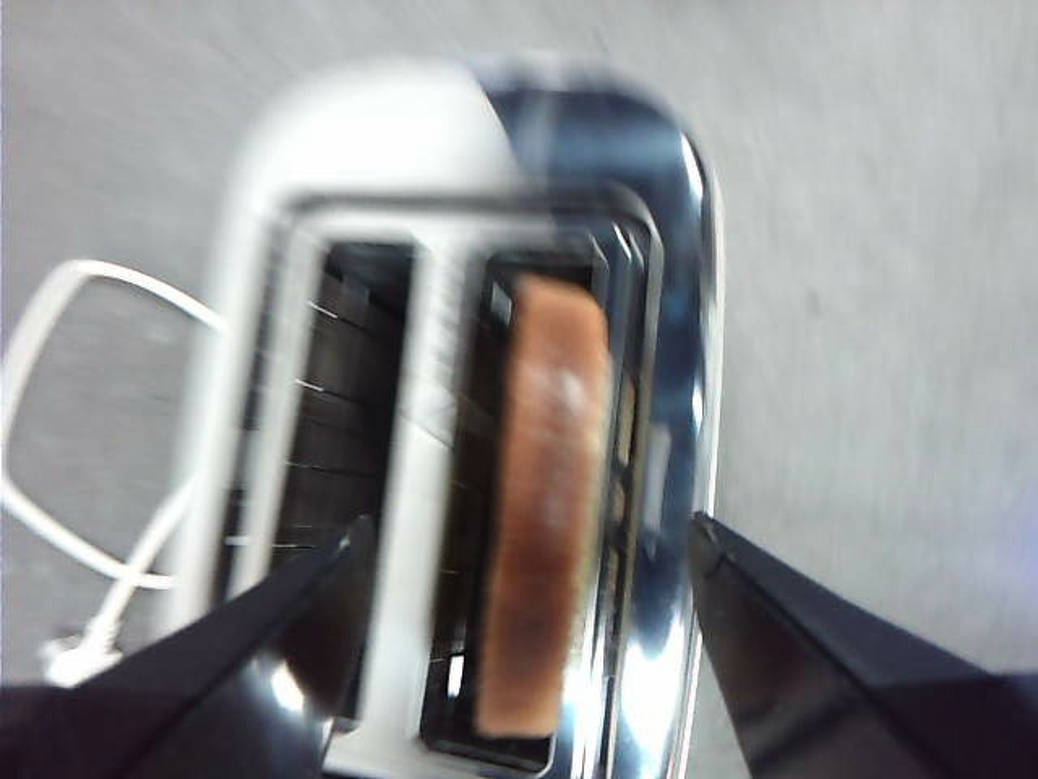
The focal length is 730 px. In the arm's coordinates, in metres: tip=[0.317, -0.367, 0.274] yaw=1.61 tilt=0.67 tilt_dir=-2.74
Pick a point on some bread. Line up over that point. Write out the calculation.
Bread: pixel (544, 487)
Where the gripper would land: (599, 554)
Gap right in the image ≈ -0.013 m
Gap up in the image ≈ 0.018 m
Image right, in the arm's axes = (cos(yaw), sin(yaw)) = (cos(1.61), sin(1.61)) = (-0.039, 0.999)
Image up, in the arm's axes = (-sin(yaw), cos(yaw)) = (-0.999, -0.039)
Move = gap right · image right + gap up · image up = -0.013 · (-0.039, 0.999) + 0.018 · (-0.999, -0.039) = (-0.017, -0.014) m
New position = tip + move = (0.317, -0.367) + (-0.017, -0.014) = (0.300, -0.381) m
Length of the move = √((-0.017)² + (-0.014)²) = 0.022 m
Lined up before the move (within 0.02 m)? 0.022 ≥ 0.02, so no
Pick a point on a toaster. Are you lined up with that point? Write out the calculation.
Toaster: pixel (356, 163)
Where the gripper would land: (599, 554)
Gap right in the image ≈ -0.075 m
Gap up in the image ≈ 0.126 m
Image right, in the arm's axes = (cos(yaw), sin(yaw)) = (cos(1.61), sin(1.61)) = (-0.039, 0.999)
Image up, in the arm's axes = (-sin(yaw), cos(yaw)) = (-0.999, -0.039)
Move = gap right · image right + gap up · image up = -0.075 · (-0.039, 0.999) + 0.126 · (-0.999, -0.039) = (-0.123, -0.080) m
New position = tip + move = (0.317, -0.367) + (-0.123, -0.080) = (0.194, -0.447) m
Length of the move = √((-0.123)² + (-0.080)²) = 0.147 m
Lined up (within 0.02 m)? 0.147 ≥ 0.02, so no
